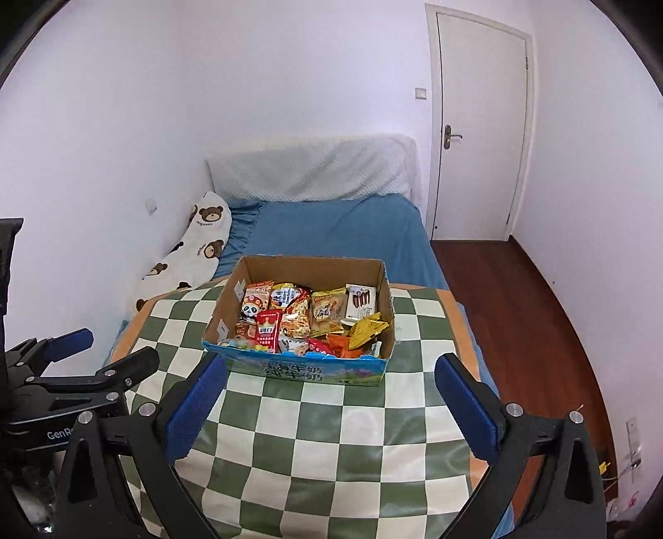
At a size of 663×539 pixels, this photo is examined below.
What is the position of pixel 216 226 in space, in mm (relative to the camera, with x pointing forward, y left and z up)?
(1478, 721, 353)

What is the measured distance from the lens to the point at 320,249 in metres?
1.311

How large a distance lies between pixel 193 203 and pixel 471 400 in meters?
1.896

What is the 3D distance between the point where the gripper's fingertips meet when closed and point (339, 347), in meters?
0.366

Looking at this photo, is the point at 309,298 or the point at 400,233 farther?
the point at 400,233

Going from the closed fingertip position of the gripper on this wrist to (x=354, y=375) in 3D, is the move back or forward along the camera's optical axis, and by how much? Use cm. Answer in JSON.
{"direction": "forward", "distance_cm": 30.6}

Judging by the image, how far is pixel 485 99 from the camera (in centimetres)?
128.4

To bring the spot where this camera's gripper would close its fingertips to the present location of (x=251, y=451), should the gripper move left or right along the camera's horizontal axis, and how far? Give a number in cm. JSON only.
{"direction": "left", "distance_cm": 14.5}

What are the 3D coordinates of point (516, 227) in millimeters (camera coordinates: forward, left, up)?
(1921, -1764, 519)

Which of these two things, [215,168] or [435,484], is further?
[215,168]

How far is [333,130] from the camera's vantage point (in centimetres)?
154.4

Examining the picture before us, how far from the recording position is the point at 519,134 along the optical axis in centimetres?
141.4

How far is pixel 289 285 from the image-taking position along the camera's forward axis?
0.614 metres

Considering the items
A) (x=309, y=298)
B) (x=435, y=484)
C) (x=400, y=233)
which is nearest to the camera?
(x=435, y=484)

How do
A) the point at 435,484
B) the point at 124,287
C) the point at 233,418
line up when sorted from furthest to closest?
the point at 124,287
the point at 233,418
the point at 435,484

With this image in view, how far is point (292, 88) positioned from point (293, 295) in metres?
1.535

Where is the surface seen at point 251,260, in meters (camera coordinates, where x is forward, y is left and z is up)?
(0.593, 0.189, 0.054)

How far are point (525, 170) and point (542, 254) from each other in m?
0.746

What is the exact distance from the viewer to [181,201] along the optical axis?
143.7 centimetres

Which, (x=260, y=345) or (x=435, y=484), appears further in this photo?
(x=260, y=345)

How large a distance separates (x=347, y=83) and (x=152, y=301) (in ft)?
5.472

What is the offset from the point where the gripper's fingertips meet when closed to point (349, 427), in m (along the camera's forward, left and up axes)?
(0.282, -0.034, -0.225)

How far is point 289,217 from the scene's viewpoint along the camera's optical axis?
1.605 meters

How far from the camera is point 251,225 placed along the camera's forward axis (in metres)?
1.586

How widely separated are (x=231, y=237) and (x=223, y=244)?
0.301 ft

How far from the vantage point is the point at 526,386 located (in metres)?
1.047

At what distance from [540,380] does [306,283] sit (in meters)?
1.482
